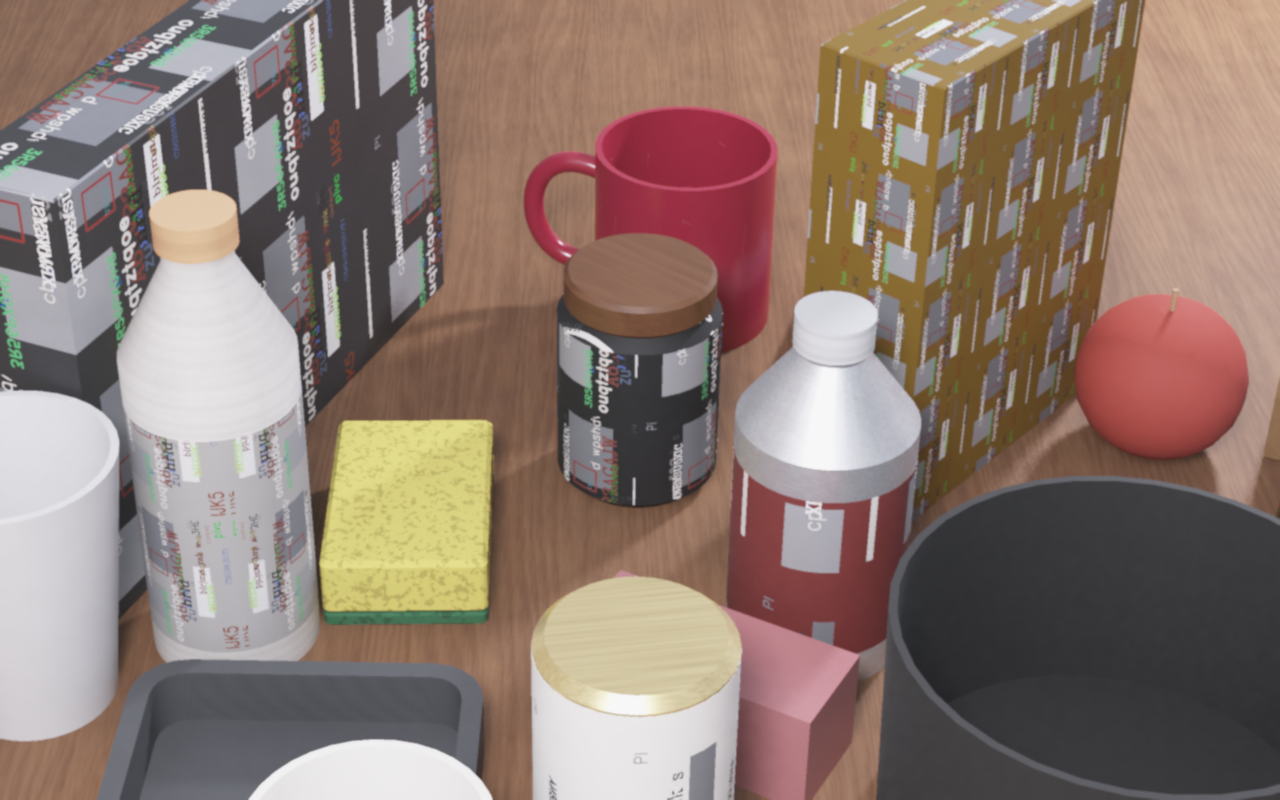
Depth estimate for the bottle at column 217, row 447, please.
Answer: Around 0.808 m
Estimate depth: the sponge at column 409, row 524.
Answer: Around 0.902 m
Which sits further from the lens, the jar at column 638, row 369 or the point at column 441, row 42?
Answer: The point at column 441, row 42
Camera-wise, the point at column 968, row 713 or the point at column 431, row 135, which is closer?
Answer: The point at column 968, row 713
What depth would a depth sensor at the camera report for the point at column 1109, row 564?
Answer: Around 0.845 m
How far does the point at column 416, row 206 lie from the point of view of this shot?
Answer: Around 1.066 m
